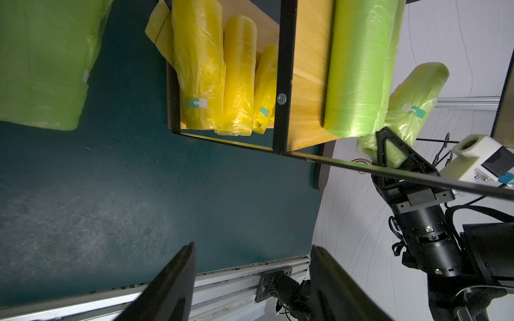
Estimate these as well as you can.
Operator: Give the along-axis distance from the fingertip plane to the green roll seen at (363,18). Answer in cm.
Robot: 9.6 cm
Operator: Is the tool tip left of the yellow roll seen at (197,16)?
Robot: no
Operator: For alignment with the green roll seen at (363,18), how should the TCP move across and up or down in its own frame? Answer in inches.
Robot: right 3.1 in, up 4.4 in
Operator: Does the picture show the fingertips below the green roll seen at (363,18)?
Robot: yes
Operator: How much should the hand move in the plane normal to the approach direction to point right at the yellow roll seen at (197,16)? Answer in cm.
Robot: left 5.6 cm, up 12.2 cm
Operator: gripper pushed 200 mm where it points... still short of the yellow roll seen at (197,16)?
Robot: no
